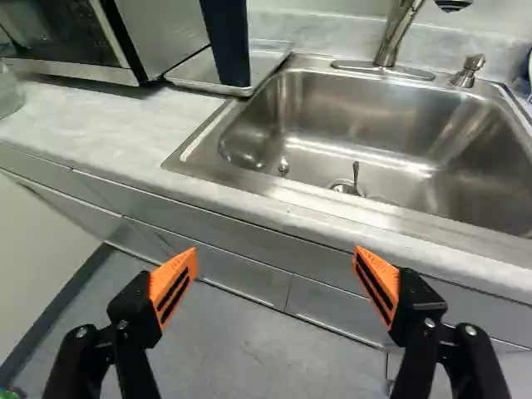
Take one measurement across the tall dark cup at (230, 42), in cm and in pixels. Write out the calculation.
Real span ≈ 7.4 cm
Edges: (210, 44), (247, 42)
Span in the image = √((247 − 210)² + (44 − 42)²) = 37 px
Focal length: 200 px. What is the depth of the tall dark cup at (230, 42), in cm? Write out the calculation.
Distance = focal length × real span / span in the image = 200 × 7.4 / 37 = 40.0 cm
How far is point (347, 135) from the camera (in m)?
0.618
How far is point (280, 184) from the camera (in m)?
0.291
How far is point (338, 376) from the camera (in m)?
0.830
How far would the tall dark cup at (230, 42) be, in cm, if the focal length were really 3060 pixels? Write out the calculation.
Distance = focal length × real span / span in the image = 3060 × 7.4 / 37 = 612.0 cm
